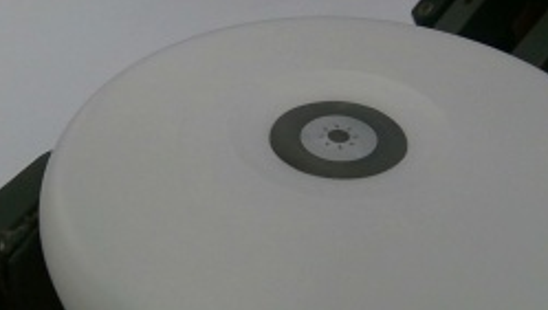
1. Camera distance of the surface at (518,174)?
Approx. 0.068 metres
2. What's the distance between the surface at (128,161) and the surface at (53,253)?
Approx. 0.016 metres
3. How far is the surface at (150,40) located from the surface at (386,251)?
Approx. 0.336 metres
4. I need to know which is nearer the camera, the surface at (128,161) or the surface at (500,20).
The surface at (128,161)
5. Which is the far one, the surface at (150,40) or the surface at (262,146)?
The surface at (150,40)
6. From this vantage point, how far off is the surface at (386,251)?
Approx. 0.058 metres
